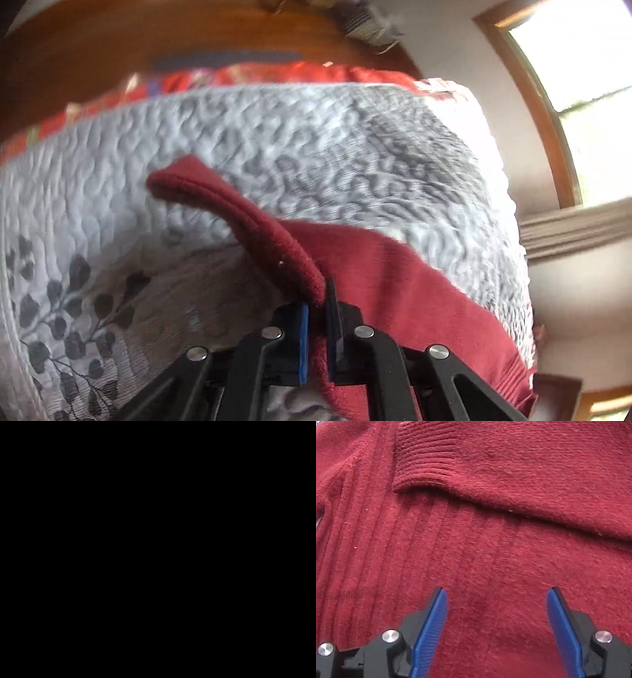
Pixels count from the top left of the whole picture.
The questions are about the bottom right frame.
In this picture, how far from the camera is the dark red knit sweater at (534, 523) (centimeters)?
16.7 centimeters, roughly.
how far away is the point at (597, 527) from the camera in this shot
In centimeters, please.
Approximately 14.9 centimeters.
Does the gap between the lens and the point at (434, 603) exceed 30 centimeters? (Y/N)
N
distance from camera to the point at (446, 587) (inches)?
I'd estimate 6.9 inches.
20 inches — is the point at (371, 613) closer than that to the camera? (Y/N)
Y
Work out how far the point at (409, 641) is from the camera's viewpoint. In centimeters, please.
About 8.0 centimeters.
